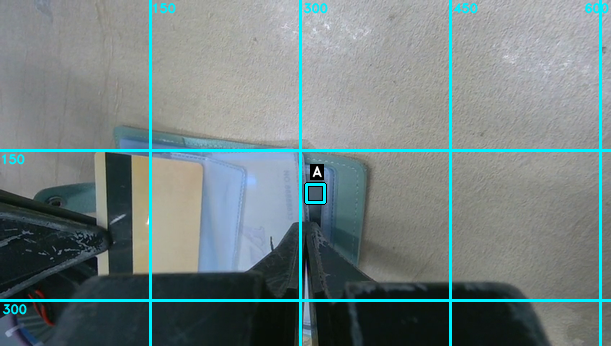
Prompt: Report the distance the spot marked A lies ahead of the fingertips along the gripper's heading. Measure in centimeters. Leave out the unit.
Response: 1.5

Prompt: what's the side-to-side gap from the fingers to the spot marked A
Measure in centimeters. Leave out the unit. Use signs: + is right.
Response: 0.4

